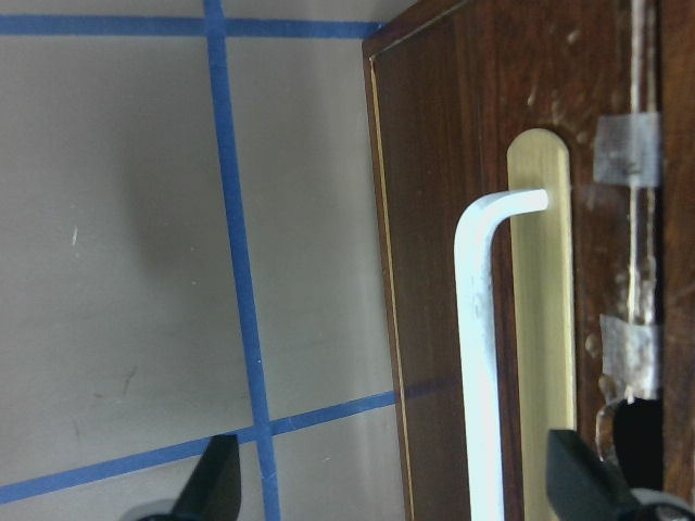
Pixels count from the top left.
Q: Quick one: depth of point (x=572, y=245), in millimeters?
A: 171 mm
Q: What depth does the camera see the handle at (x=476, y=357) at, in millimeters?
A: 177 mm
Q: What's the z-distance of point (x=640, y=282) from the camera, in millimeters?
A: 149 mm
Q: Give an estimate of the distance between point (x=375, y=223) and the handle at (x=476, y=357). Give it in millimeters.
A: 166 mm
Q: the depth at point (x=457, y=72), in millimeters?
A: 218 mm
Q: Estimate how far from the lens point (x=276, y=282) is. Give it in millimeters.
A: 310 mm
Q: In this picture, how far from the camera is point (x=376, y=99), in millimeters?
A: 299 mm
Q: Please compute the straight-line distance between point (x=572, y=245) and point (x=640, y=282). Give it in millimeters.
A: 27 mm
